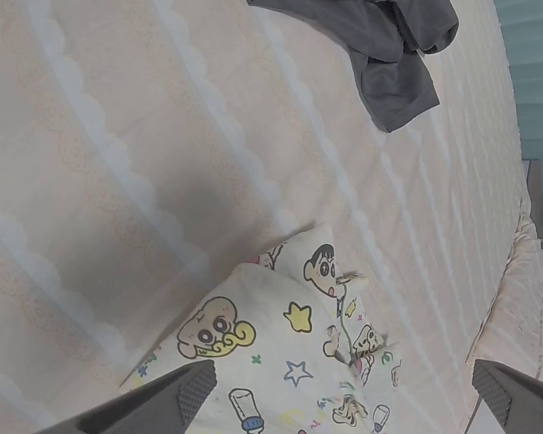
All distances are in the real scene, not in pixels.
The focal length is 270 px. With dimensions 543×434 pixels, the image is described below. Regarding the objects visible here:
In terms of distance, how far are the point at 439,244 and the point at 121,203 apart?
1.431ft

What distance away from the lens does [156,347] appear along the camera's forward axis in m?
0.180

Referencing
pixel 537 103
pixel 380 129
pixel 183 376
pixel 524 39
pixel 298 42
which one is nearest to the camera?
pixel 183 376

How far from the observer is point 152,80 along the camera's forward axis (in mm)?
172

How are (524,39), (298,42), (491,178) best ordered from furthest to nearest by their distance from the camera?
(524,39) → (491,178) → (298,42)

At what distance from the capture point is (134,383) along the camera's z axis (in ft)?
0.540

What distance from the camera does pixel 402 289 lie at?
34.1cm

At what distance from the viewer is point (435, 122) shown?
363 mm

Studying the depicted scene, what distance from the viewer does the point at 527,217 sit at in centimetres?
78.4

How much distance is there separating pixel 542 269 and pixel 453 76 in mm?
1034

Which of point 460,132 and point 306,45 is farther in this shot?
point 460,132

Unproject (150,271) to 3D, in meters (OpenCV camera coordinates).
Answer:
(-0.081, 0.035, 0.179)

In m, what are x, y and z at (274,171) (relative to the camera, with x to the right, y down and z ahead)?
(0.001, -0.037, 0.224)

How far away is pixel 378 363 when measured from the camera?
26.9cm

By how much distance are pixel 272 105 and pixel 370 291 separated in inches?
9.05

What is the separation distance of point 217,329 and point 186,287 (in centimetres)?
3.8

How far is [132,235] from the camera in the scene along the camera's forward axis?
0.173 metres

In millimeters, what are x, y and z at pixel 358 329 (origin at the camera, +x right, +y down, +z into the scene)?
(91, 124, 276)

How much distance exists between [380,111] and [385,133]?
3.4cm

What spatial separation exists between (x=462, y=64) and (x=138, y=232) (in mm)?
616

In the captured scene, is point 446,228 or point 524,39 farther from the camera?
point 524,39

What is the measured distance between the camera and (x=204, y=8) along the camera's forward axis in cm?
18.2
